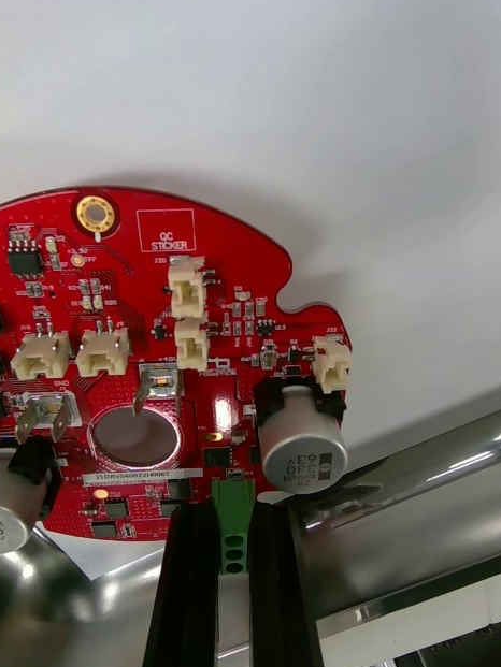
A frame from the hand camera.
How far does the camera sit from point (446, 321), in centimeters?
10.8 cm.
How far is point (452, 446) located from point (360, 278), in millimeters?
67 mm.
